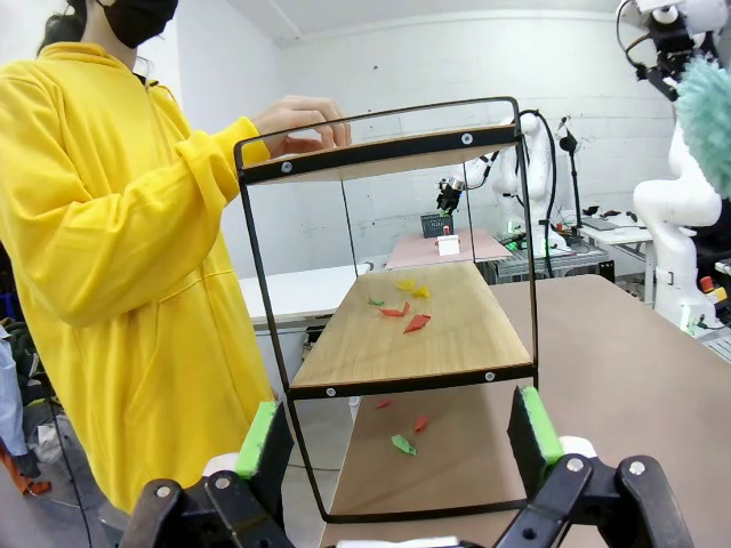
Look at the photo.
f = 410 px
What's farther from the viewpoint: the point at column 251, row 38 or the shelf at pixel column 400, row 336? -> the point at column 251, row 38
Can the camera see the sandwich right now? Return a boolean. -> false
